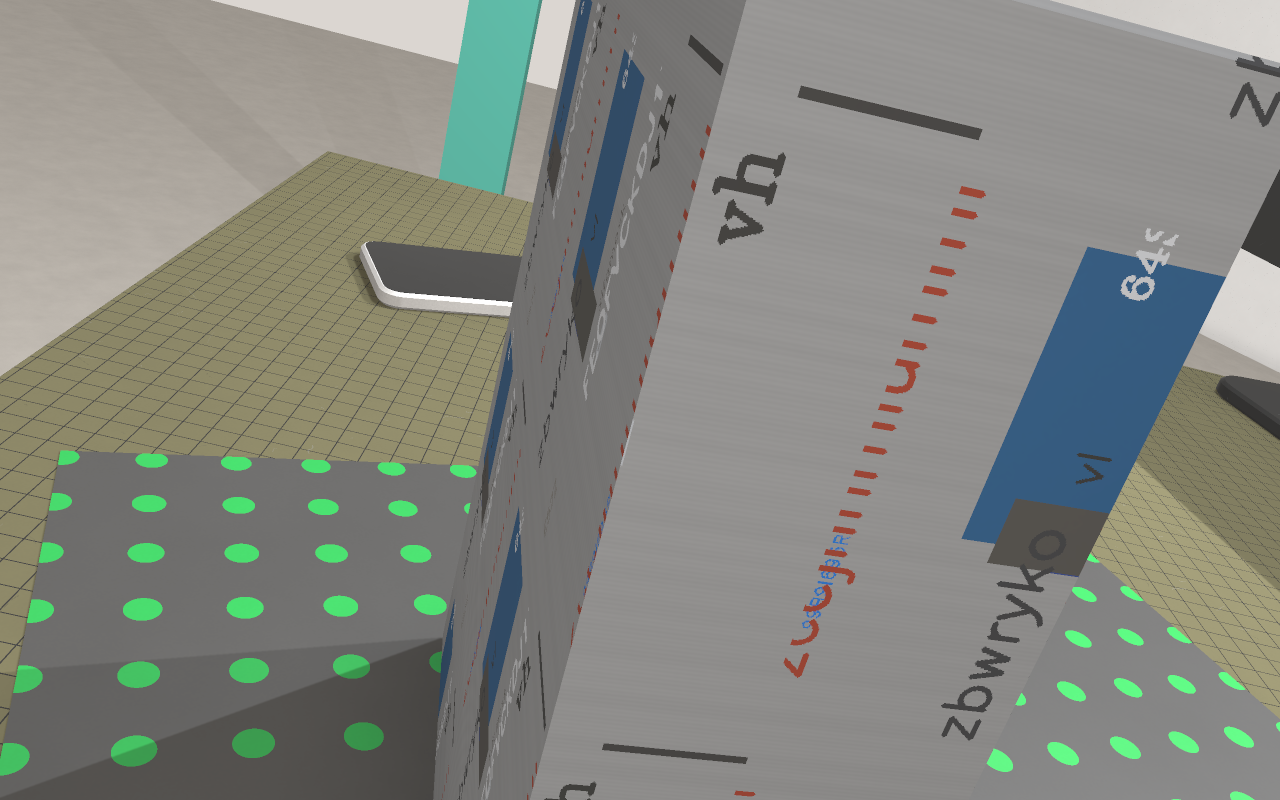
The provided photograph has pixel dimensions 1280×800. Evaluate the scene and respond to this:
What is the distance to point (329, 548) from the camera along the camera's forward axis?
33.1 centimetres

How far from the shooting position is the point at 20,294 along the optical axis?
1.765 metres

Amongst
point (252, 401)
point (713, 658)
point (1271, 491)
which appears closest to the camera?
point (713, 658)

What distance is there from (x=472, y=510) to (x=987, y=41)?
0.204m

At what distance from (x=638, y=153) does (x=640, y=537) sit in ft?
0.153

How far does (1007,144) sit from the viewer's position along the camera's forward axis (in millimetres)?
102

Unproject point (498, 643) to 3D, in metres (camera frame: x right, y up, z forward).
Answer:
(-0.024, -0.041, 0.184)

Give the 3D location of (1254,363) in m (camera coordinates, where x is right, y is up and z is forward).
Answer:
(1.857, 0.110, 3.313)

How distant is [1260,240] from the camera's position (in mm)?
799

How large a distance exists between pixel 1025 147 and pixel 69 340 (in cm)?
39.3

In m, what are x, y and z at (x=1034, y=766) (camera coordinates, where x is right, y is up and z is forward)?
(0.115, -0.107, 0.319)

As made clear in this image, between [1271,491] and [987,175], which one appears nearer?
[987,175]

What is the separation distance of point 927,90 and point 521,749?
95 mm

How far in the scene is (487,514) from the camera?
0.784 ft

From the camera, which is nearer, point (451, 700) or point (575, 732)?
point (575, 732)

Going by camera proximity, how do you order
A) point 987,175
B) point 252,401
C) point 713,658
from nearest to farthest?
point 987,175, point 713,658, point 252,401

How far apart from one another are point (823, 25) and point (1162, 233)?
1.62 inches

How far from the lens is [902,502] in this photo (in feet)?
0.389

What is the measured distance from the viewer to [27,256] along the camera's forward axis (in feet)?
6.228

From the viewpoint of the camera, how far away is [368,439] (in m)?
0.395

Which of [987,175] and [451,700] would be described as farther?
[451,700]

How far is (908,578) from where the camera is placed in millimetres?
123
